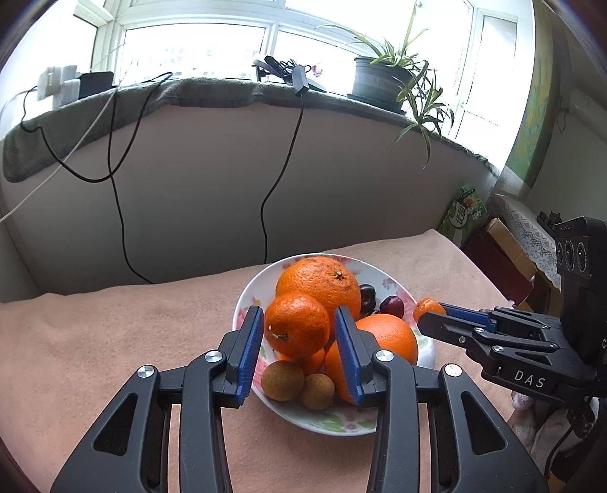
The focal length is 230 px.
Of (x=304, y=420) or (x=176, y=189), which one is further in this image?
(x=176, y=189)

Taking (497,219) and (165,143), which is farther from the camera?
(497,219)

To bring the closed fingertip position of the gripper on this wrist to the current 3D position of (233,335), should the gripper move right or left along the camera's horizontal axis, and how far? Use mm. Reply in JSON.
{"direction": "left", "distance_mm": 28}

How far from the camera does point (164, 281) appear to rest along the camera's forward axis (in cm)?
36.7

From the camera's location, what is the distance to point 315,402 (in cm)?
12.4

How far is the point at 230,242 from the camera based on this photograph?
0.38 m

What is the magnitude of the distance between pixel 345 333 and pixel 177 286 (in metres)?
0.19

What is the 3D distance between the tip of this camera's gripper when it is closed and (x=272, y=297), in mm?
76

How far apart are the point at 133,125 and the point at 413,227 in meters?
0.72

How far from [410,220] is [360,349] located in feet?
2.06

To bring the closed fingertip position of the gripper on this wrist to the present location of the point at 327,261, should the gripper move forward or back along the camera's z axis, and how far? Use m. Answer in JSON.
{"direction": "forward", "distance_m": 0.062}

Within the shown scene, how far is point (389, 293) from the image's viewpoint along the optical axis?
0.748ft

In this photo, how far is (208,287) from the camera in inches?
8.79

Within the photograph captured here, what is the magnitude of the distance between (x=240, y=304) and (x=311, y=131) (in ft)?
0.92

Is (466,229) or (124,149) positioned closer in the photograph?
(124,149)

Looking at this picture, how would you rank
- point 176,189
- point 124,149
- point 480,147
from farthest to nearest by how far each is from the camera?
point 480,147
point 176,189
point 124,149

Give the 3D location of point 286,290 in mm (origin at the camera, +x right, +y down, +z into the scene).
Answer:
(-10, 29, 176)

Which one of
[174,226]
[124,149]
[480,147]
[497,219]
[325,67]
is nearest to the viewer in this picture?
[124,149]

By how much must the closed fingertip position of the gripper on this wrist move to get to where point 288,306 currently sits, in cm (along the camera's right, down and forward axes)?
(-0.6, -0.4, 0.2)

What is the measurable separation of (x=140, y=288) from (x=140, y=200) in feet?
0.46

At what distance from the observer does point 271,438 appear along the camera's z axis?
127 millimetres

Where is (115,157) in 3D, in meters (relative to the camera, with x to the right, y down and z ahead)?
(-0.237, -0.122, 0.213)

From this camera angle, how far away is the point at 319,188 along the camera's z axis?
402mm

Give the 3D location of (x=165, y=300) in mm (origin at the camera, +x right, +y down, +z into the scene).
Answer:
(-130, 46, 197)

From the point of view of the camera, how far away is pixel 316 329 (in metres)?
0.13

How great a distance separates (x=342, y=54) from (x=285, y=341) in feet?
4.35

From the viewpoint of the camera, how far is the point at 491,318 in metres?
0.14
